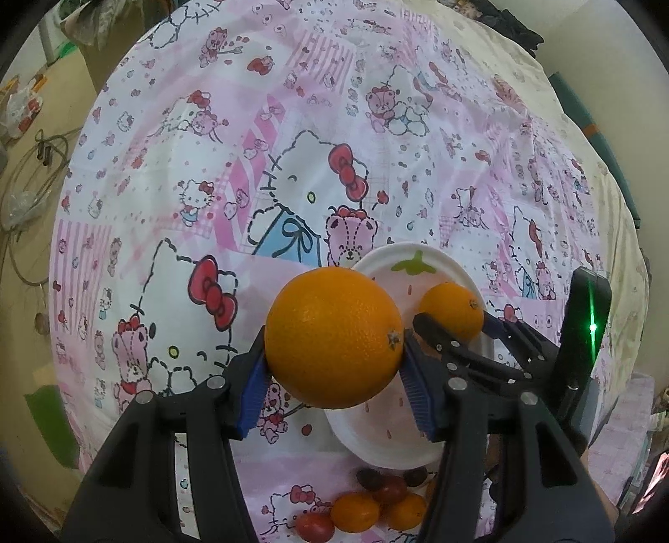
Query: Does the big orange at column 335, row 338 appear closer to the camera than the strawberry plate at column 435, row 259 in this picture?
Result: yes
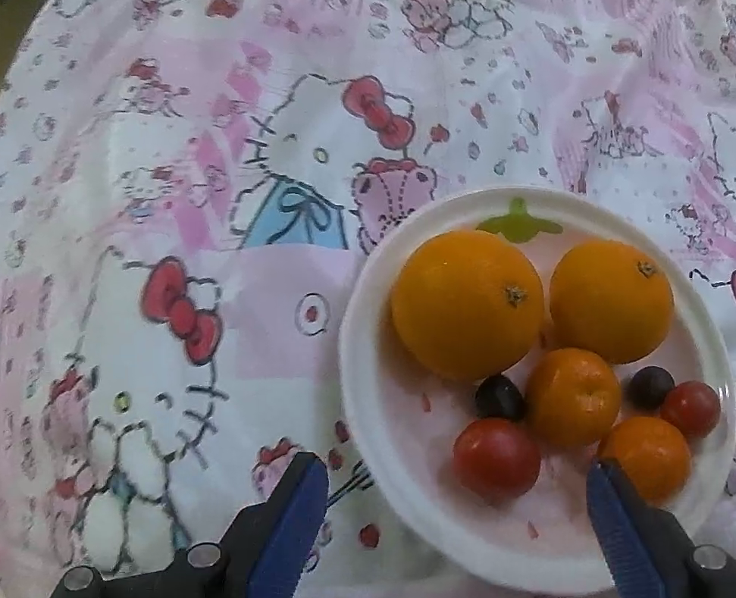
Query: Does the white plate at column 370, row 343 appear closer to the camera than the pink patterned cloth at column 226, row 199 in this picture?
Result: yes
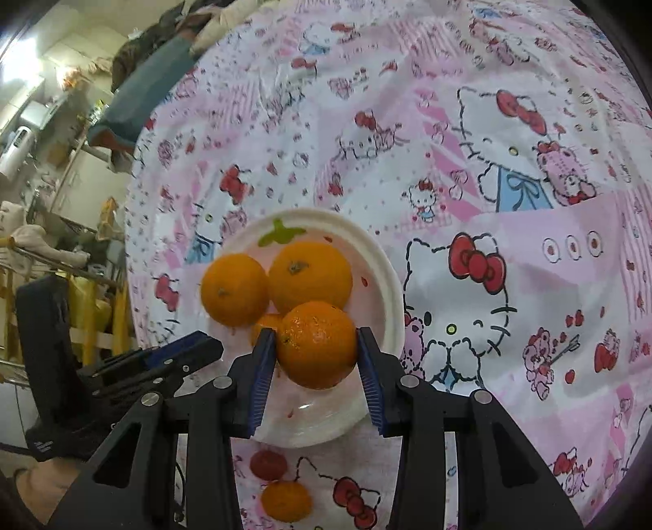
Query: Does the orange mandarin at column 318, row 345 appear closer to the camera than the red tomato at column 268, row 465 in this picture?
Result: yes
